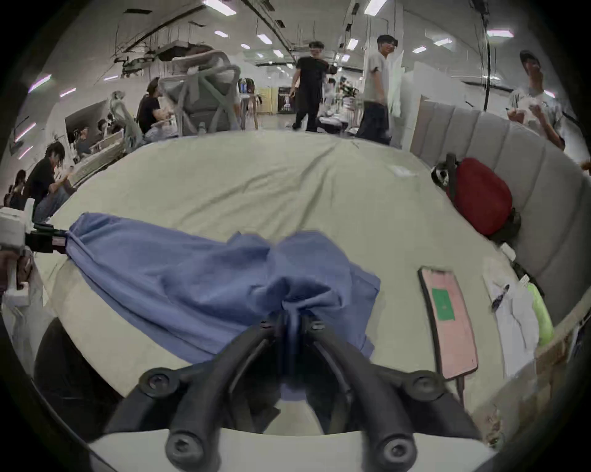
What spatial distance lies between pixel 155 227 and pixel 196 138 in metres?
0.892

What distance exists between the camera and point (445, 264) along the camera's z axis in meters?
0.223

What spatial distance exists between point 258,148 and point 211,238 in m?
0.487

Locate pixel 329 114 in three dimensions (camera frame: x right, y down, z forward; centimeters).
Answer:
(75.3, -267.1, 320.8)

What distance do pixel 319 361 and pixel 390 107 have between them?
374.1 cm

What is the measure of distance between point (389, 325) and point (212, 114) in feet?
4.347

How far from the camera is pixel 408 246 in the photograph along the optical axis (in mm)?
252

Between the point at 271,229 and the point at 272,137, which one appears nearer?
the point at 271,229

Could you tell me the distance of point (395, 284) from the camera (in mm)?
200

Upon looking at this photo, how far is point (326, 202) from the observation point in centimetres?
32.6

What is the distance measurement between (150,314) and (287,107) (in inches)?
281.79

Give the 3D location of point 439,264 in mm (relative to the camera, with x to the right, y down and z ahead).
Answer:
(238, 47, 223)

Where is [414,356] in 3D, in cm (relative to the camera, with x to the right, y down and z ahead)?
(12.8, 12.9, 13.0)

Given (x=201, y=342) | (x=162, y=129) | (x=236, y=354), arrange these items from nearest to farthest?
1. (x=236, y=354)
2. (x=201, y=342)
3. (x=162, y=129)

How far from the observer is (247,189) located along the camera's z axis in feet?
1.144

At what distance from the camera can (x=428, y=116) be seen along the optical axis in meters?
0.585

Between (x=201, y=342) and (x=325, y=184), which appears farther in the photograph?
(x=325, y=184)

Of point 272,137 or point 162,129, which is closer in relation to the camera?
point 272,137

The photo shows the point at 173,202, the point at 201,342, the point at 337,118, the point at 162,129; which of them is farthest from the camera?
the point at 337,118

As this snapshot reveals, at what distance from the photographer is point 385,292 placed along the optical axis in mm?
192

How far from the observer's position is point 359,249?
0.795 feet

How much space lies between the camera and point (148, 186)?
375 mm

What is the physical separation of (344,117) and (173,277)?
417.3 centimetres
